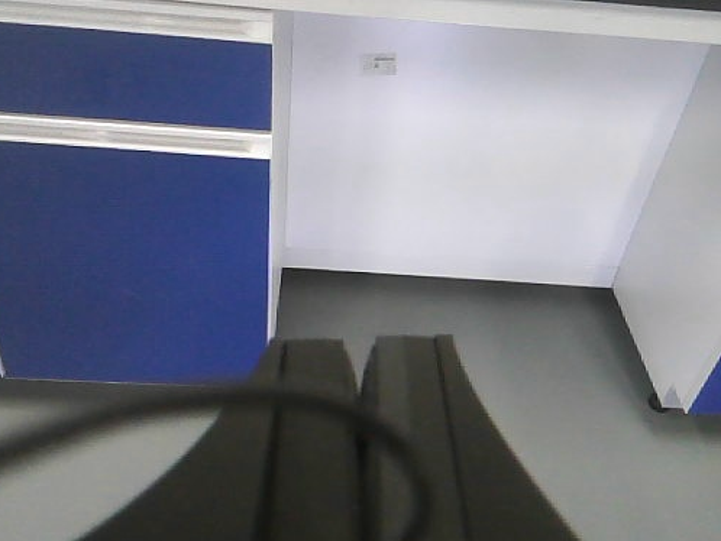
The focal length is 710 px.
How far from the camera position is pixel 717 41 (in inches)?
28.76

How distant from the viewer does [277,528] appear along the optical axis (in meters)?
0.076

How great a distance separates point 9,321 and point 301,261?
1.920 feet

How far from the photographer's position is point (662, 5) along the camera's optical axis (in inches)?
27.19

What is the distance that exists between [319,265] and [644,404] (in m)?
0.655

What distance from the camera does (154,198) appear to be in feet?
2.832

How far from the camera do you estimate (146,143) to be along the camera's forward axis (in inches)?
31.87

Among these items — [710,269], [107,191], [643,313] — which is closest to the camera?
[107,191]

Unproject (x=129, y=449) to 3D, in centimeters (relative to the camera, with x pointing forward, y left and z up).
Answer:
(121.7, 38.2, -29.4)

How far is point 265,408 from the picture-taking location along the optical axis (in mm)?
90

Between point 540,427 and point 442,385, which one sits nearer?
point 442,385

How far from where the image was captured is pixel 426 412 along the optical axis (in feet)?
0.306

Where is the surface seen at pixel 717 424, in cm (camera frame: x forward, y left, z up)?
(128.1, -62.0, -26.6)

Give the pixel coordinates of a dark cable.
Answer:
(86, 423)

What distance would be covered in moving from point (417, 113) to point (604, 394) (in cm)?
60.0

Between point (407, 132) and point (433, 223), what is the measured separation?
214 millimetres

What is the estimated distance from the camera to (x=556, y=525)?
7.4 centimetres
